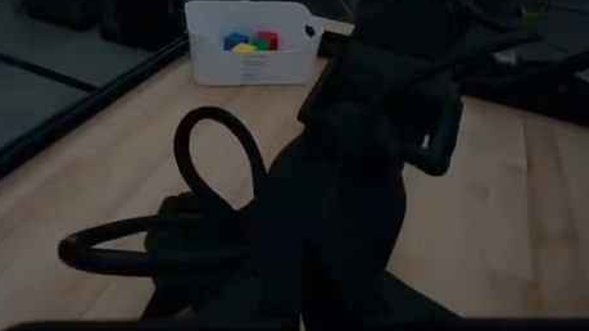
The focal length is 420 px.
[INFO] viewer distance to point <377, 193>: 6.8 in
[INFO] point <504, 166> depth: 21.4 in
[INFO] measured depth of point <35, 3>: 102.5 in
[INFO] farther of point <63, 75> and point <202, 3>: point <63, 75>
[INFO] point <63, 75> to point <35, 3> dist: 35.3 in
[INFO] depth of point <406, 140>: 9.0 in
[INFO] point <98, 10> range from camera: 100.9 in
